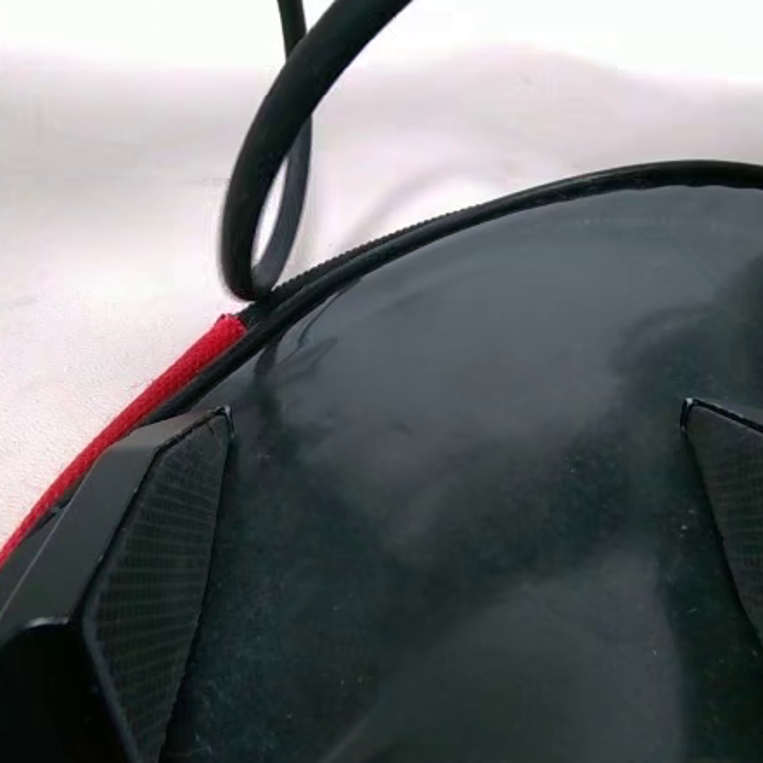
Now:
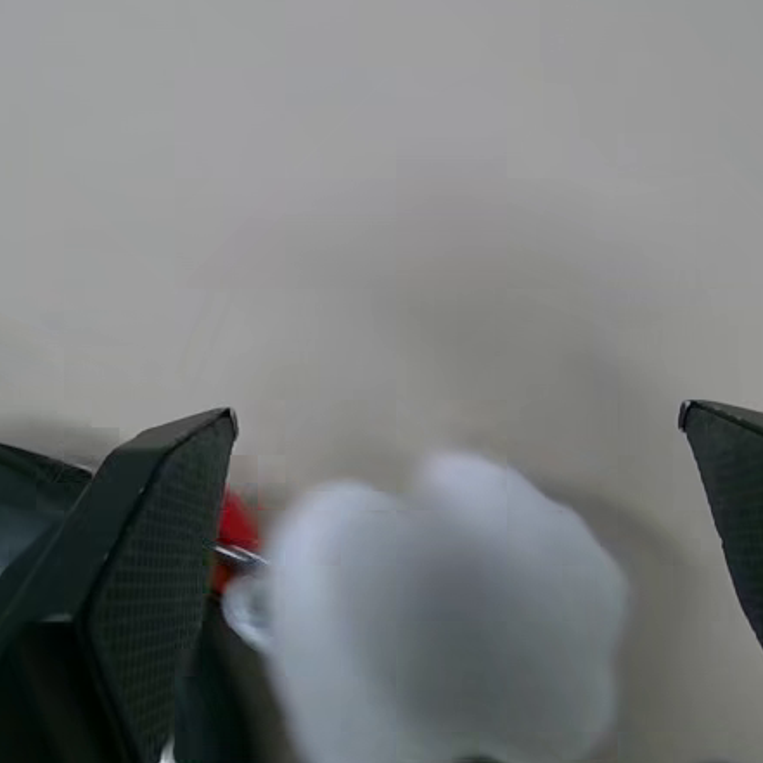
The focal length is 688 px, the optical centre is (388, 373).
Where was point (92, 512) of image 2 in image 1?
on the gripper
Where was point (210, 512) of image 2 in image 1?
on the gripper
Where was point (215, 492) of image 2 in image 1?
on the gripper
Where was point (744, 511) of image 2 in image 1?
on the gripper
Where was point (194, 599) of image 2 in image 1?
on the gripper
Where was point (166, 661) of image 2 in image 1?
on the gripper
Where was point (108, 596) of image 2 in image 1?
on the gripper
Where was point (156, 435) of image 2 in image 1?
on the gripper
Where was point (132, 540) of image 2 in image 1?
on the gripper
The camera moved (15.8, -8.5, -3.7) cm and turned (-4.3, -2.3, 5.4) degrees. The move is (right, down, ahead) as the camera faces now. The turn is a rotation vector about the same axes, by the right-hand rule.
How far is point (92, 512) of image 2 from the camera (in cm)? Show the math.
Match in image 1: it moves with the camera, so can't triangulate
Depth by eye ≈ 6.9 cm
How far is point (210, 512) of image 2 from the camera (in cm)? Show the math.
Match in image 1: it moves with the camera, so can't triangulate
Depth by eye ≈ 9.2 cm
